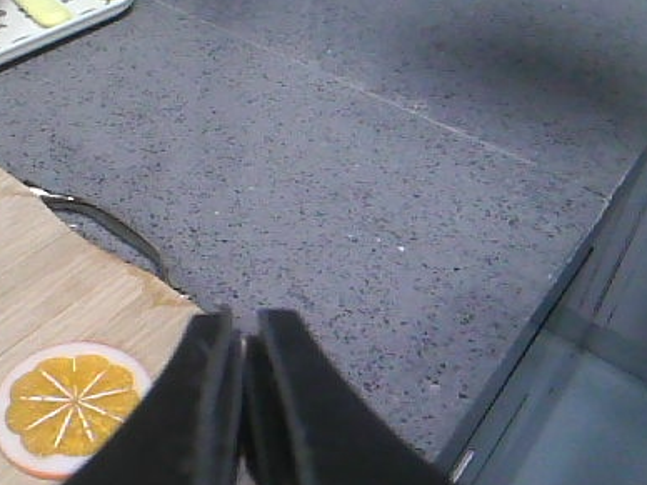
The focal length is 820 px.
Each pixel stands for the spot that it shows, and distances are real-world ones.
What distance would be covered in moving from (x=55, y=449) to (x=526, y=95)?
36.2 centimetres

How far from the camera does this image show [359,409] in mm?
93

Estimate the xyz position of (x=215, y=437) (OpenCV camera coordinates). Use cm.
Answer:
(-1.2, 2.1, 9.0)

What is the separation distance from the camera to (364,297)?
14.98 inches

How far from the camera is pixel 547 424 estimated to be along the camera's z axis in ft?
4.546

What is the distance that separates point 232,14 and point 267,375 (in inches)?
19.33

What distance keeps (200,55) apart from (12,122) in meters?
0.131

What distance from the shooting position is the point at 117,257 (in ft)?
1.234

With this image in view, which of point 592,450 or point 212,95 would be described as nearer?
point 212,95

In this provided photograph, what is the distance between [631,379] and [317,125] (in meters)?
1.154

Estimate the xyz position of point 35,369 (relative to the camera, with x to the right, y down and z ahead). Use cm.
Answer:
(-10.9, 4.8, 30.8)

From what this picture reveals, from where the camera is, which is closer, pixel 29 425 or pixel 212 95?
pixel 29 425

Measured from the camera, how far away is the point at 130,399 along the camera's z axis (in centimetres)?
30.3

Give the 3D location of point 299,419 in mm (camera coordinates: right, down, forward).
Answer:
(-3, 19, 90)

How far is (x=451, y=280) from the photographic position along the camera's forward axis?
0.394 metres

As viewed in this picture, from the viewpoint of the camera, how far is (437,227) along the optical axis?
422mm

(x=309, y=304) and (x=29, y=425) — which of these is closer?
(x=29, y=425)

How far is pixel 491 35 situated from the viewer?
0.576 metres

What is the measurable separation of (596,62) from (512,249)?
210mm

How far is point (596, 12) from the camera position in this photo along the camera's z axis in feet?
2.025

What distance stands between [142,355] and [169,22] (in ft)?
0.979

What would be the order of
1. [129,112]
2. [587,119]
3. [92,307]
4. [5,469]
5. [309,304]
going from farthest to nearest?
1. [587,119]
2. [129,112]
3. [309,304]
4. [92,307]
5. [5,469]

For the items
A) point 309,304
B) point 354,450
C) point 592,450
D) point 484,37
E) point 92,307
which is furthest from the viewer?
point 592,450
